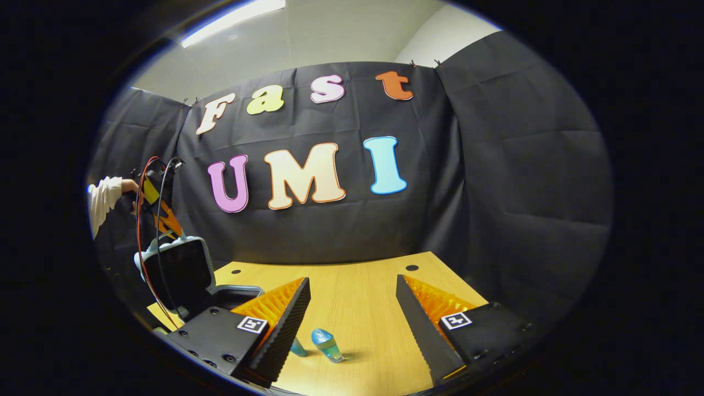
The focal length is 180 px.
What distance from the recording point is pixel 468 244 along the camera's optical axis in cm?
80.7

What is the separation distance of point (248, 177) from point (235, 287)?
582mm

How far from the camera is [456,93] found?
29.51 inches

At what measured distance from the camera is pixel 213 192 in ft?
2.385

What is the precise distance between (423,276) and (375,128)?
0.807 metres

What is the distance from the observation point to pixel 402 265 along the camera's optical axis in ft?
2.342

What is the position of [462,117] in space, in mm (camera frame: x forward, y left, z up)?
(758, -639, 562)

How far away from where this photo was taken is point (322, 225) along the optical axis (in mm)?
787

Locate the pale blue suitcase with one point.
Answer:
[176,269]

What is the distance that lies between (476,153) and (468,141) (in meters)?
0.099

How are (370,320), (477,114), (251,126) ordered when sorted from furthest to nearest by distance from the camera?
(251,126) → (477,114) → (370,320)

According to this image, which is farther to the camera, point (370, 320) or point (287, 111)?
point (287, 111)

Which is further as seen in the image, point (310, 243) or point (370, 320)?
point (310, 243)

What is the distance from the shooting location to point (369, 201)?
2.582ft

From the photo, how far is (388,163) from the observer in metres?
0.795

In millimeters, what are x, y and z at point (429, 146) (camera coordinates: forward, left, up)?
(799, -397, 331)

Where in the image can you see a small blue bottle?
(326, 345)

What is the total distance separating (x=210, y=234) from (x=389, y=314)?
0.985m

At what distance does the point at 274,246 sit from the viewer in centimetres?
79.0
